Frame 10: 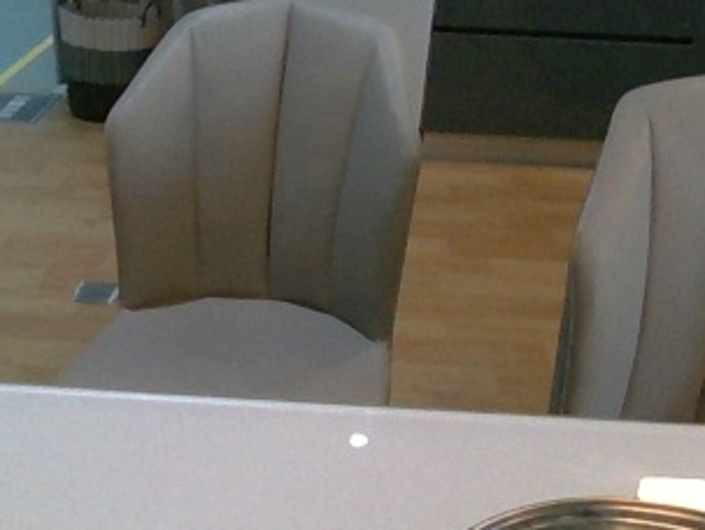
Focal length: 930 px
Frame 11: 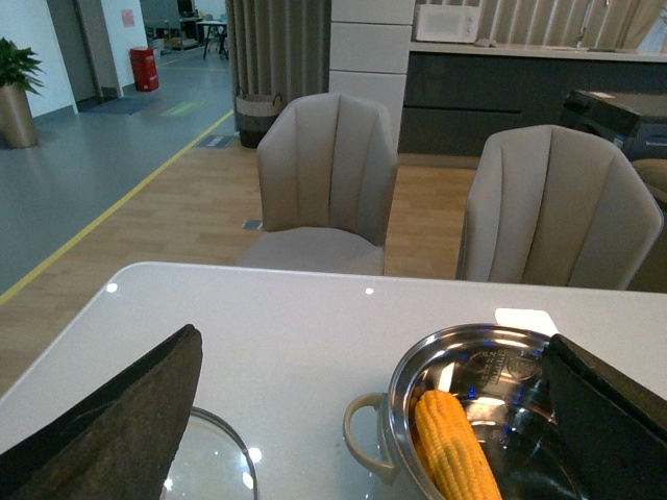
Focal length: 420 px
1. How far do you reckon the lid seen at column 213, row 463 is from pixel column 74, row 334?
0.33 m.
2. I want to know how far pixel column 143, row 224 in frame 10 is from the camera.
1.45 m.
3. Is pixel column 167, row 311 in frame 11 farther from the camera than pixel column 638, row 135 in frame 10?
No.
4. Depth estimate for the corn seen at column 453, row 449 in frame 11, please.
0.34 m.
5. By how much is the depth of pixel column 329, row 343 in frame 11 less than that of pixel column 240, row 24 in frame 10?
0.79 m.
